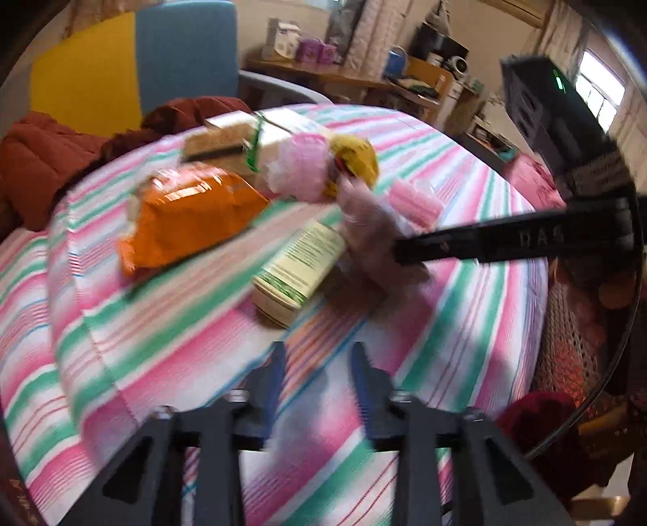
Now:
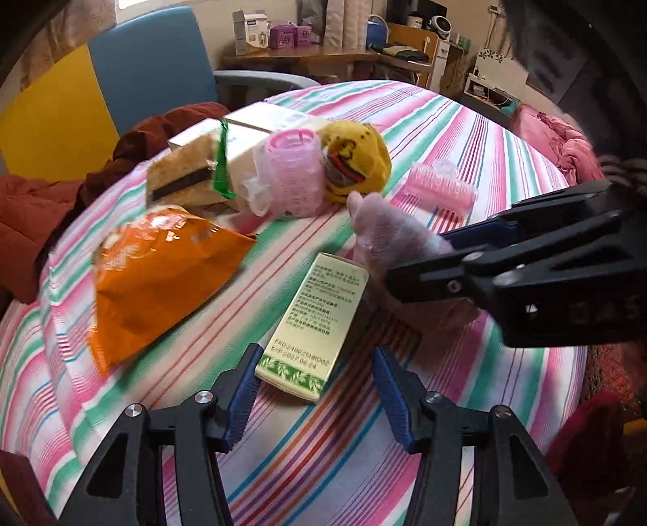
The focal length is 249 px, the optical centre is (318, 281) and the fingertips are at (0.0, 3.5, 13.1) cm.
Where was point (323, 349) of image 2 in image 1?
[307, 276]
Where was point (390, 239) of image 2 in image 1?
[369, 218]
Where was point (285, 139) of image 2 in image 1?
[304, 139]
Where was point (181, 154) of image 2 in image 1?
[221, 132]
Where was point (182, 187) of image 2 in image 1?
[216, 157]
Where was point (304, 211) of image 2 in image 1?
[306, 197]
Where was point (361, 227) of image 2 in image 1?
[349, 207]
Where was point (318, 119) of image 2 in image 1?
[329, 131]
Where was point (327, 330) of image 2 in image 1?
[312, 266]
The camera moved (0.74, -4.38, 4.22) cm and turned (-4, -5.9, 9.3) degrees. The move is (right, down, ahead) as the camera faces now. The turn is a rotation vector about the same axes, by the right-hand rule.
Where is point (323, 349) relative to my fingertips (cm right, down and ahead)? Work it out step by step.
In image 1: (307, 276)
Lens distortion: small
Corrected for the turn = (307, 276) rotated by (4, 5.9, -9.3) degrees = (330, 258)
Shift in y = 258 - 349 = -91 px
Pixels from centre = 258 - 281 = -23 px
Depth = (focal length * move down - pixels from centre * move ahead) / shift = (249 * (-4.38) - (-23) * 4.22) / (-91) = (-1090.62 - (-97.06)) / (-91) = -993.56 / (-91) = 10.9 cm
Right of the camera = (x - centre x) * depth / focal length = (323 - 318) * 10.9 / 249 = 0.2 cm
Down from the camera = (y - centre y) * depth / focal length = (349 - 281) * 10.9 / 249 = 3.0 cm
Offset = (right, down, depth) - fingertips = (0.2, 3.0, 10.9) - (0.0, 3.5, 13.1) = (0.2, -0.5, -2.2) cm
Between the fingers? maybe
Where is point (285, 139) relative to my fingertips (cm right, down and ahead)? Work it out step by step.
In image 1: (304, 139)
Lens distortion: too large to triangulate
Estimated depth ~ 14.5 cm
Right of the camera ~ -2.2 cm
Down from the camera ~ -9.5 cm
Offset = (right, down, depth) - fingertips = (-2.2, -9.5, 14.5) - (0.0, 3.5, 13.1) = (-2.2, -13.0, 1.4) cm
Between the fingers? no
